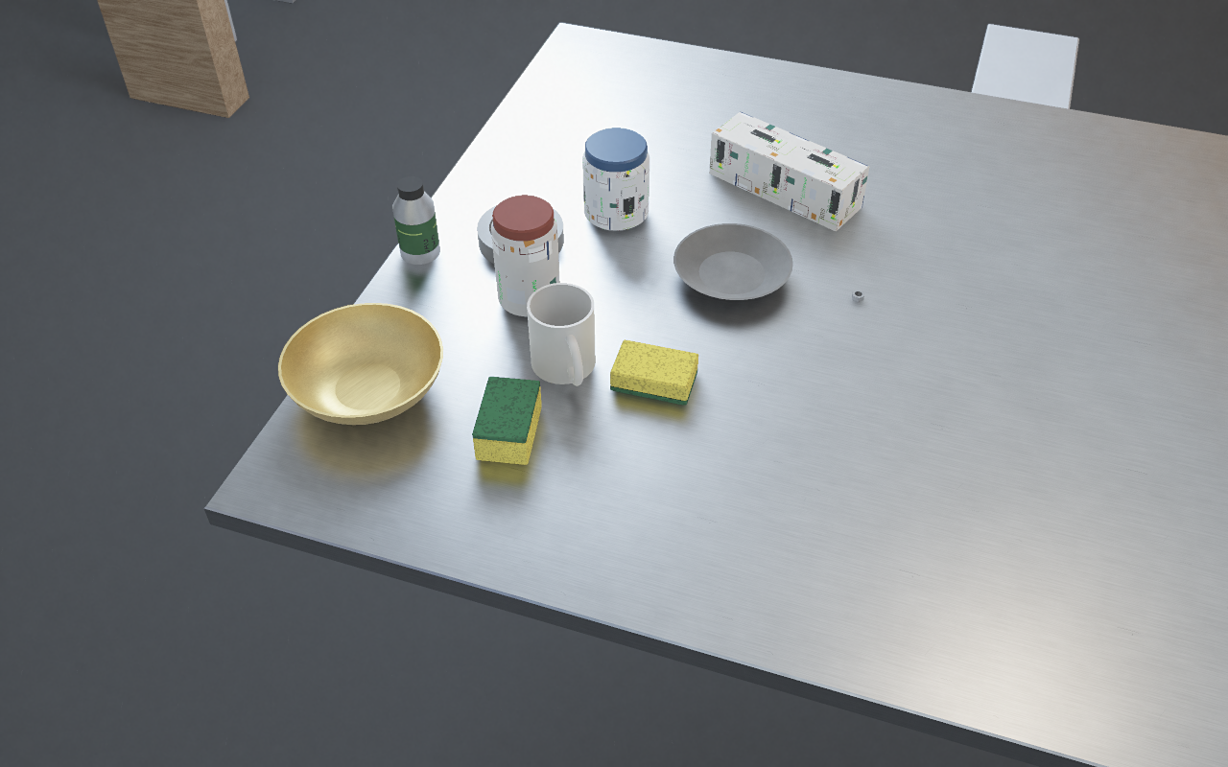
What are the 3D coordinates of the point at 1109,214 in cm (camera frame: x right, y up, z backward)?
(62.6, 21.4, -151.6)

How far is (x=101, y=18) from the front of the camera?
11.946 feet

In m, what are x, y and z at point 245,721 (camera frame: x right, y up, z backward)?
(-0.616, -0.565, -2.006)

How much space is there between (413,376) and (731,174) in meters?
0.515

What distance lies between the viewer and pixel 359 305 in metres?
1.332

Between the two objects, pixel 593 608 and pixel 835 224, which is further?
pixel 835 224

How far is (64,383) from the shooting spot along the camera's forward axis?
255.9 centimetres

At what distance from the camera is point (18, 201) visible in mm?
3006

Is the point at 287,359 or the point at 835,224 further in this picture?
the point at 835,224

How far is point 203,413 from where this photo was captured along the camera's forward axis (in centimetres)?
249.7

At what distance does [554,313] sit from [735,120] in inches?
16.21

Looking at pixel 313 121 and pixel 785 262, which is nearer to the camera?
pixel 785 262

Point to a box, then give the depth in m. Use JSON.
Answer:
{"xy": [788, 171], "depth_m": 1.487}

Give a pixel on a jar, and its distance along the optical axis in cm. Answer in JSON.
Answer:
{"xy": [524, 249], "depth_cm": 130.9}

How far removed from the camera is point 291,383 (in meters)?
1.272

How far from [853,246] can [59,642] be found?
1554mm

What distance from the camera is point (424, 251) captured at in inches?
56.81

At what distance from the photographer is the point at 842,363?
133.2 cm

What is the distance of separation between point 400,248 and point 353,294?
4.417ft
